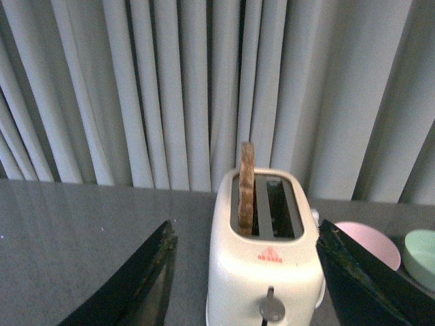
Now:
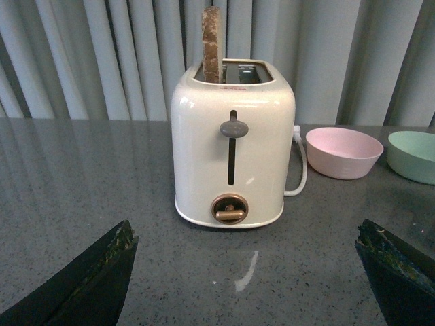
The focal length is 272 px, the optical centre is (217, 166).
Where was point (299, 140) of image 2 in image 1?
hidden
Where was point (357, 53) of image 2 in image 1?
[376, 137]
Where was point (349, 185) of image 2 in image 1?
hidden
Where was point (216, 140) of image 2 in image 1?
[252, 305]
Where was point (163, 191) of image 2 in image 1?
[192, 296]
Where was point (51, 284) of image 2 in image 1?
on the gripper
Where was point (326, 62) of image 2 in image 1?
[346, 148]
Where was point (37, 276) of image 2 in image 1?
out of view
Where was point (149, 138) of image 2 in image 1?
[174, 217]
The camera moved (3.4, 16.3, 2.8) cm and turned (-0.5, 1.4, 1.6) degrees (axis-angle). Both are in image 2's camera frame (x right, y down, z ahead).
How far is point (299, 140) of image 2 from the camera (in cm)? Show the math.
Match in image 1: hidden, so can't triangulate
Estimated depth ~ 51.7 cm
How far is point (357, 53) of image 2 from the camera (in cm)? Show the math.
Match in image 1: (376, 137)
Lens distortion: small
Without the rotation = (376, 137) rotated by (0.5, -1.4, -1.6) degrees = (366, 131)
Shift in y = 131 - 53 = 78 px
Pixels from centre = 131 - 166 = -35 px
Depth = (focal length * move down - pixels from centre * move ahead) / shift = (272 * 16.3 - (-35) * 2.8) / 78 = (4433.6 - (-98)) / 78 = 4531.6 / 78 = 58.1 cm
